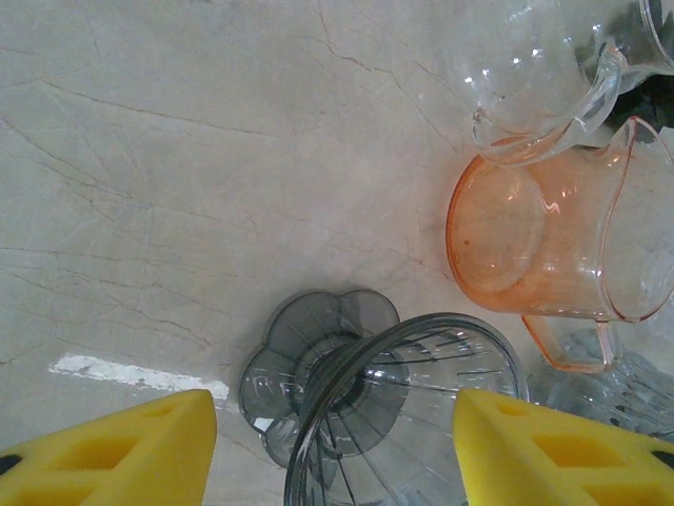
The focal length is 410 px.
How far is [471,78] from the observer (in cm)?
23.5

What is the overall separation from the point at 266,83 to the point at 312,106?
2.3cm

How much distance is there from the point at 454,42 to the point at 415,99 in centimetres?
4.2

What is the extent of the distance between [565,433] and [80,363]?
0.171 metres

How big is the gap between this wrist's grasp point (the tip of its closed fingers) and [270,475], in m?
0.147

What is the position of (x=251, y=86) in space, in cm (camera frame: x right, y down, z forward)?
(-3.5, -7.3, 18.0)

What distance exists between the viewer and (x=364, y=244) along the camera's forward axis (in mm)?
219

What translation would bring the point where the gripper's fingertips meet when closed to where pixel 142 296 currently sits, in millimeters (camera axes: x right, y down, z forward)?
(-80, -17, 80)

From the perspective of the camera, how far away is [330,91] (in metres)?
0.197

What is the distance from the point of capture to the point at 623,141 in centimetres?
18.0

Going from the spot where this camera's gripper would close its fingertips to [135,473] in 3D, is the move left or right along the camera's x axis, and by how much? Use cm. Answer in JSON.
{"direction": "left", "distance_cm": 2.9}

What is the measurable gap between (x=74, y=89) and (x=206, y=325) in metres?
0.107

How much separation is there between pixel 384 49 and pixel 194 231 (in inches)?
5.13

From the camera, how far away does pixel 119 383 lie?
6.81 inches

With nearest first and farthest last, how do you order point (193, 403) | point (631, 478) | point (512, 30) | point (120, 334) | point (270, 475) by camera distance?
point (631, 478) < point (193, 403) < point (120, 334) < point (270, 475) < point (512, 30)

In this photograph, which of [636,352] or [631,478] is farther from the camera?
[636,352]

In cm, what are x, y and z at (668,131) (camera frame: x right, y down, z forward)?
(27.3, -10.0, 33.2)

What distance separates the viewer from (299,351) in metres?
0.202

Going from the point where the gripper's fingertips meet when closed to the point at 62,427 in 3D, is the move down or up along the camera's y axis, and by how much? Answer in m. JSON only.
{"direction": "down", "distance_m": 0.035}

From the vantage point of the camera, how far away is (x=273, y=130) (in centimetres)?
18.8

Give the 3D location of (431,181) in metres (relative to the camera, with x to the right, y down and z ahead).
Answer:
(0.056, -0.041, 0.233)

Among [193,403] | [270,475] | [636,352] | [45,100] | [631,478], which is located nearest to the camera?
[631,478]

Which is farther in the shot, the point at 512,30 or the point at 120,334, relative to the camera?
the point at 512,30

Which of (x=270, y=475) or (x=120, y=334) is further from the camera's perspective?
(x=270, y=475)

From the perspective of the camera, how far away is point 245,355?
19.7 cm

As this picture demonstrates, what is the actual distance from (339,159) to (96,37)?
11.1 cm

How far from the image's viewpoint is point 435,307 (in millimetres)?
247
